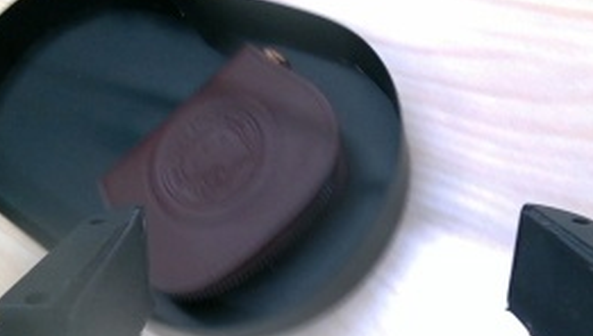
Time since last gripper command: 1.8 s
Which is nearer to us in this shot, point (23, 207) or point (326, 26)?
point (326, 26)
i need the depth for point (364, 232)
20.1 centimetres
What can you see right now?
A dark brown zippered pouch with a round embossed design sits in a dark, rounded tray on a pale wood-grain surface, with my gripper's fingers at the lower edges.
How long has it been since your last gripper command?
It has been 1.8 seconds since my last gripper command.
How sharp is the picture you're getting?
Fairly blurry
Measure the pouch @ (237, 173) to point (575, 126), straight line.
13.6 centimetres
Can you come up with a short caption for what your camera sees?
Brown pouch in a dark tray
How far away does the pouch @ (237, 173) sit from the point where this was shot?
20.7 centimetres
